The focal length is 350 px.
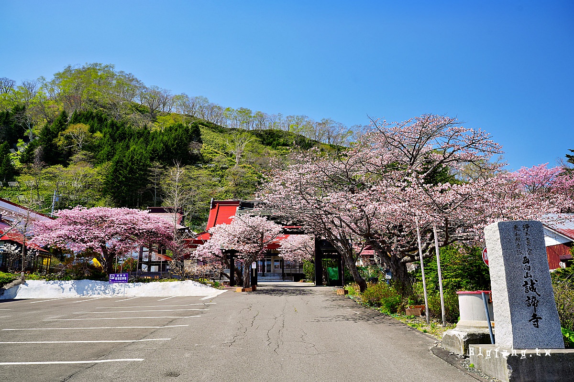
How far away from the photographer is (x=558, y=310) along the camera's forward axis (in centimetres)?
705

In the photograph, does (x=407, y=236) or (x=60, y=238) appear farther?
(x=60, y=238)

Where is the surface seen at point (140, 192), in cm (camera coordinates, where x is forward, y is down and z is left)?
(4706, 16, 1990)

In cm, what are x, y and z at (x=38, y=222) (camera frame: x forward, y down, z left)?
(2300, 212, 1650)

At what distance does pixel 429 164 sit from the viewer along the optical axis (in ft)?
53.6

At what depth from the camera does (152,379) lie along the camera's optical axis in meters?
5.03

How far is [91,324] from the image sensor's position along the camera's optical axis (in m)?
10.0

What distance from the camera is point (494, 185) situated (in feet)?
38.8

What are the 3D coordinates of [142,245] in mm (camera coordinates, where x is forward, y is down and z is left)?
(24734, 3885, 10320)

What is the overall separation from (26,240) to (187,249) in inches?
392

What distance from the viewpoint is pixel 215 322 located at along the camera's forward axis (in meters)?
10.4

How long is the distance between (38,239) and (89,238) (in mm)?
3008

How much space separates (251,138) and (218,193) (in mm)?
21209

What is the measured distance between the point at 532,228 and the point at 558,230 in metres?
12.4

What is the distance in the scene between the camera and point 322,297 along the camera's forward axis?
1816cm

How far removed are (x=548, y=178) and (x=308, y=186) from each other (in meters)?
27.4

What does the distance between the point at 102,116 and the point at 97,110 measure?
586 cm

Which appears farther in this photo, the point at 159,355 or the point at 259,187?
the point at 259,187

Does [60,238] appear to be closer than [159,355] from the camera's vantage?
No

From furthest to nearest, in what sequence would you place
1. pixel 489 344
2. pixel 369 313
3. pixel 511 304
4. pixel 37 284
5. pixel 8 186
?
pixel 8 186, pixel 37 284, pixel 369 313, pixel 489 344, pixel 511 304

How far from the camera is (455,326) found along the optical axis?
8.52 meters

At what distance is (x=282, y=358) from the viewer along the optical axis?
6.23m

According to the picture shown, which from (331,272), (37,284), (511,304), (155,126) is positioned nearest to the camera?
(511,304)
